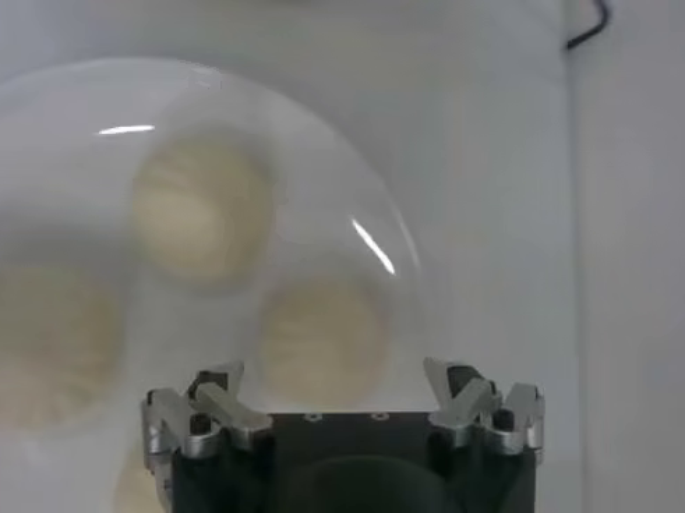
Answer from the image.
In the actual world, the spot at pixel (438, 339) is how far from the spot at pixel (507, 322)?
A) 30 mm B) 290 mm C) 136 mm D) 64 mm
D
In the actual world, the spot at pixel (373, 445) is how far from the spot at pixel (648, 134)?
A) 349 mm B) 622 mm C) 1107 mm
A
In the actual world, the spot at pixel (163, 57) is how far from the spot at pixel (13, 34)?
A) 17 mm B) 36 mm C) 76 mm D) 163 mm
C
From the camera, how far is the spot at pixel (385, 49)?
A) 659 mm B) 337 mm
B
Estimate the distance from the camera to the spot at pixel (438, 339).
A) 477 mm B) 324 mm C) 702 mm
B
